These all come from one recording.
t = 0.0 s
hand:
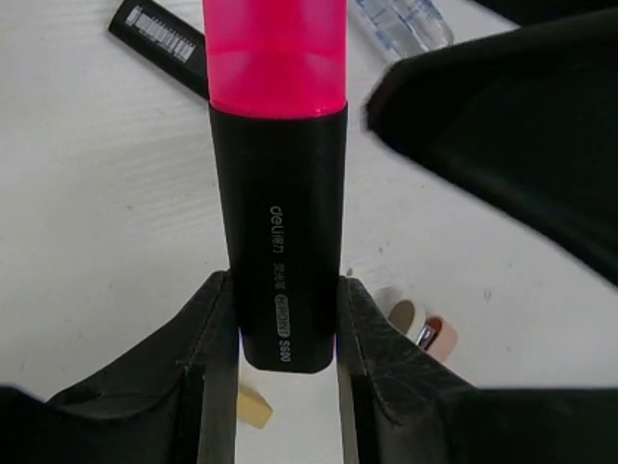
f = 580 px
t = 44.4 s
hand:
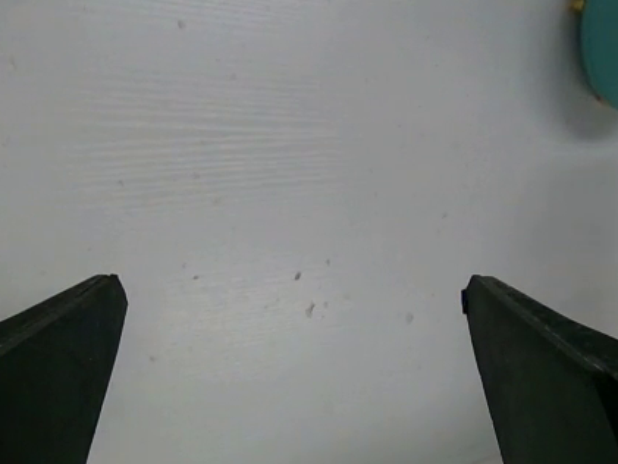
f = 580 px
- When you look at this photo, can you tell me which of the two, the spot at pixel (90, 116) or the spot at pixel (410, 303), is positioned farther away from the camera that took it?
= spot at pixel (410, 303)
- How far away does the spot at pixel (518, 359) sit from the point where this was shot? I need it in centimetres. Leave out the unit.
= 11.4
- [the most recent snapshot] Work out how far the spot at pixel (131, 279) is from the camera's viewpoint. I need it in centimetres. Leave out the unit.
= 33.5
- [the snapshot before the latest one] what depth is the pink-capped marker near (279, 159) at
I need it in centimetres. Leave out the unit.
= 11.3
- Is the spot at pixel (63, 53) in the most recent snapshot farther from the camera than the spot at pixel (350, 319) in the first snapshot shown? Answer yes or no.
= Yes
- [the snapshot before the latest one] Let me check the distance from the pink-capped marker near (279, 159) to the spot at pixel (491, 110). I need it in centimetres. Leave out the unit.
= 5.1
